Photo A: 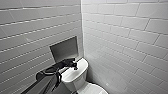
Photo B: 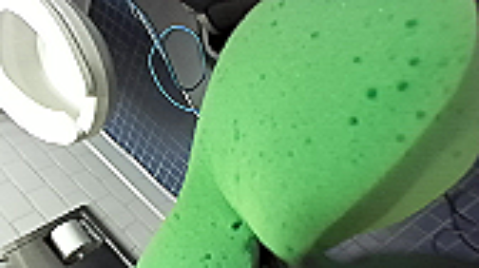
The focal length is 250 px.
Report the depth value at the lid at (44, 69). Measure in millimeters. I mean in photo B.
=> 764 mm
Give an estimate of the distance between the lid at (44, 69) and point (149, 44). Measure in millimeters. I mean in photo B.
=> 344 mm
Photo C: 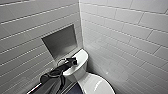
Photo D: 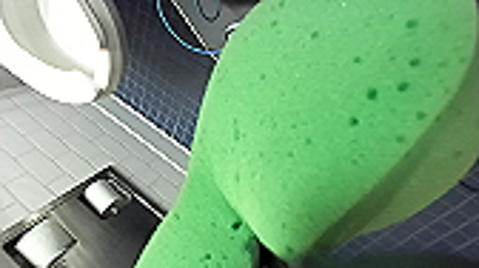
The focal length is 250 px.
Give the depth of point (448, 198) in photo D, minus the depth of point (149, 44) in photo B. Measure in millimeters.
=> -229 mm
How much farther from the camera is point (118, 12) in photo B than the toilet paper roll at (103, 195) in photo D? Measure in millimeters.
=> 172 mm
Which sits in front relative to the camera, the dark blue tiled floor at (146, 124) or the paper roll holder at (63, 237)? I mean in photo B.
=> the paper roll holder
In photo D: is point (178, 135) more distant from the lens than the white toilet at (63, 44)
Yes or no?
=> yes
